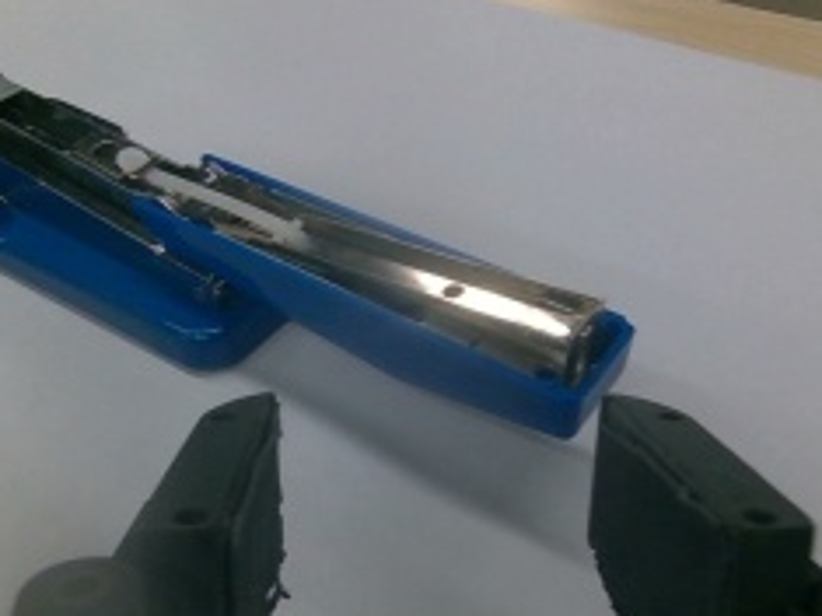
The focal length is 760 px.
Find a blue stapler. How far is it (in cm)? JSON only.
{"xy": [197, 253], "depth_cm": 17.3}
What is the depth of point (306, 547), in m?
0.151
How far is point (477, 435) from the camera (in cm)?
16.7
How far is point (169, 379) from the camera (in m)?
0.182
